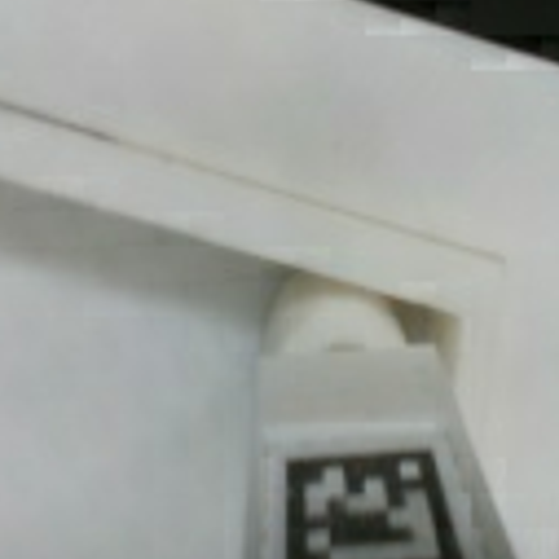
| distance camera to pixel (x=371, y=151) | 12 cm |
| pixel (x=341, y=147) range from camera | 12 cm |
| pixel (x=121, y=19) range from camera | 12 cm |
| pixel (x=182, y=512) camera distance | 15 cm |
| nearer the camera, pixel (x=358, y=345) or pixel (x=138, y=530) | pixel (x=358, y=345) |
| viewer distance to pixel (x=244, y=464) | 15 cm |
